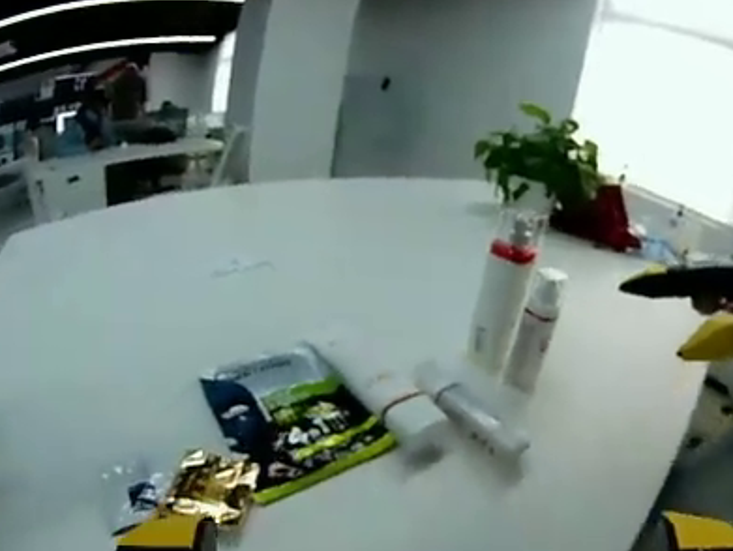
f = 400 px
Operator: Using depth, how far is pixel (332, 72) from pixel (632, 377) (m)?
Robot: 3.101 m
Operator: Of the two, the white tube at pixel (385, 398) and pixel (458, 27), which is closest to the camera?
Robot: the white tube at pixel (385, 398)
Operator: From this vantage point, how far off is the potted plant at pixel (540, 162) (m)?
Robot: 0.964 m
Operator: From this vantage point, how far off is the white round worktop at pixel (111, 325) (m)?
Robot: 0.411 m
